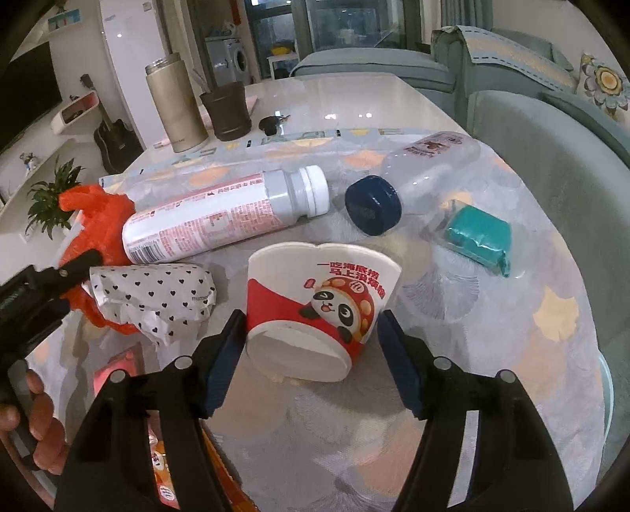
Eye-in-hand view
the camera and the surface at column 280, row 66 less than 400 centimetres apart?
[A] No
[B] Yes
B
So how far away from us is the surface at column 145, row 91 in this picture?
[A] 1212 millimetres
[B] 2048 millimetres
A
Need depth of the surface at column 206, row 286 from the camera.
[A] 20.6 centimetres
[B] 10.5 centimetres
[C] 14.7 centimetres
C
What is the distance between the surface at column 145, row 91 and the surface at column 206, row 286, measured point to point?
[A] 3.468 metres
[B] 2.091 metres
B
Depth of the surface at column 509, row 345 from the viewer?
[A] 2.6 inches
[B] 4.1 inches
B
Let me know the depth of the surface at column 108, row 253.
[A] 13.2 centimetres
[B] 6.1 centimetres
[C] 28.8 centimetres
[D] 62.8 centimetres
A
